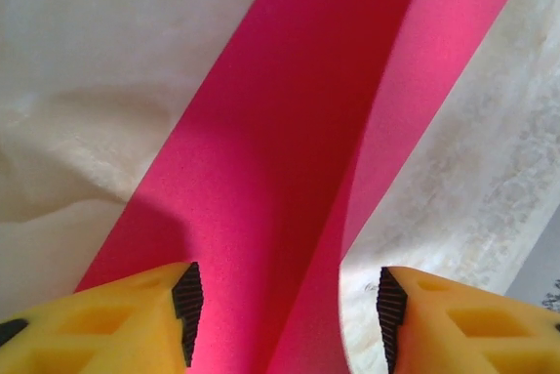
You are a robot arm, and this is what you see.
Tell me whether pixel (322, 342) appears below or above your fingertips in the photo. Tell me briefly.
In the photo, pixel (322, 342) is below the fingertips.
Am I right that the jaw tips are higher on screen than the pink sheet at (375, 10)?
No.
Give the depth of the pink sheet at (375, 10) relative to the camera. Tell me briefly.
Its depth is about 4.0in.
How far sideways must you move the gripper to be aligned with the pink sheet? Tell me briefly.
Roughly 0.9in to the right.
